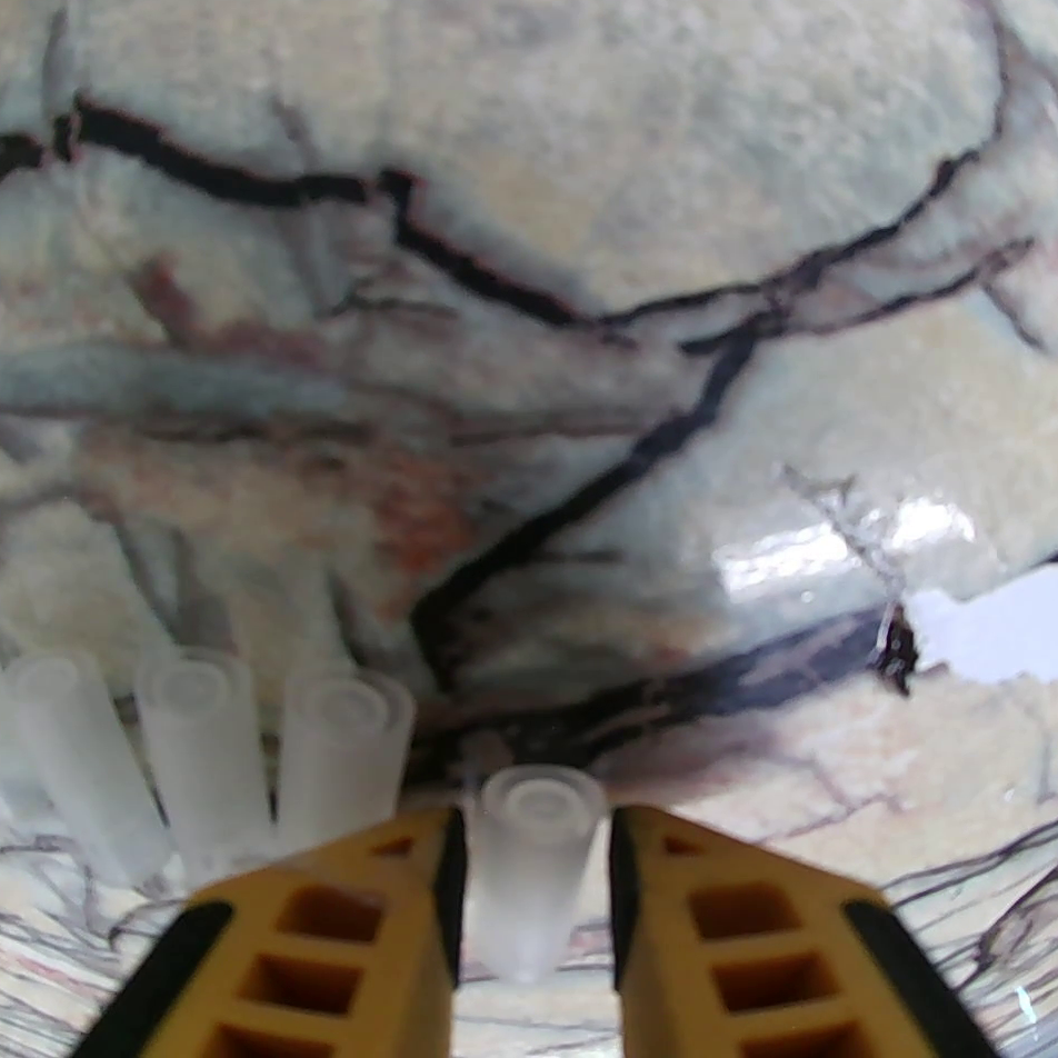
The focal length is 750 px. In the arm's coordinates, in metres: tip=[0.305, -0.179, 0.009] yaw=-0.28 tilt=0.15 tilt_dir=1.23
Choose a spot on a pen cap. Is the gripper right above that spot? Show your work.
Pen cap: pixel (541, 867)
Going straight down, the gripper lands at: (501, 809)
Error right in the image ≈ 0.006 m
Error up in the image ≈ -0.002 m
Image right, in the arm's axes = (cos(yaw), sin(yaw)) = (cos(-0.28), sin(-0.28)) = (0.961, -0.276)
Image up, in the arm's axes = (-sin(yaw), cos(yaw)) = (0.276, 0.961)
Move = error right × image right + error up × image up = 0.006 × (0.961, -0.276) + (-0.002) × (0.276, 0.961) = (0.005, -0.004) m
New position = tip + move = (0.305, -0.179) + (0.005, -0.004) = (0.310, -0.183) m
Length of the move = √(0.005² + (-0.004)²) = 0.006 m
Lined up (within 0.02 m)? 0.006 < 0.02, so yes
